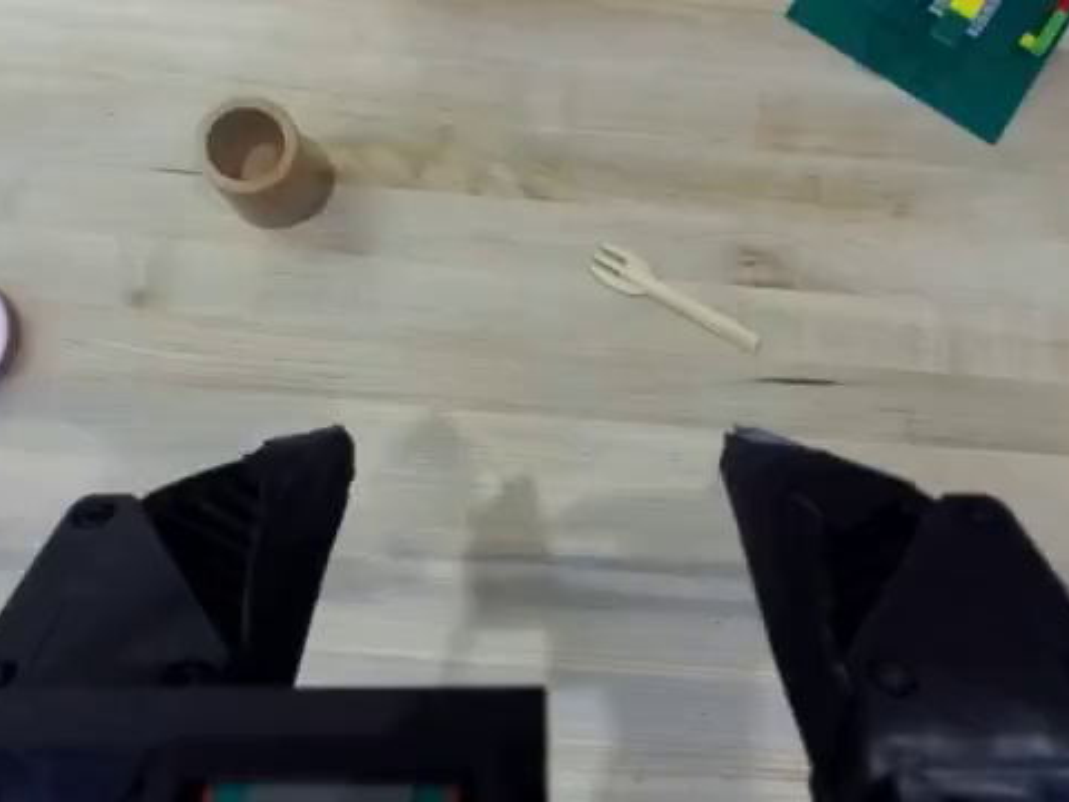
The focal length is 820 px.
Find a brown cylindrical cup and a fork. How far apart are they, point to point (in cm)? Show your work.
Brown cylindrical cup: pixel (263, 163), depth: about 48.6 cm
Fork: pixel (671, 299), depth: about 50.0 cm
Difference in the image plane: about 25.8 cm
Depth difference = 50.0 - 48.6 = 1.4 cm
Distance = sqrt(difference in the image plane^2 + depth difference^2) = sqrt(25.8^2 + 1.4^2) = 25.8 cm
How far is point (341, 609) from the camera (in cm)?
46.9
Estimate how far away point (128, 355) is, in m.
0.489
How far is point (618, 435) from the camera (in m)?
0.490
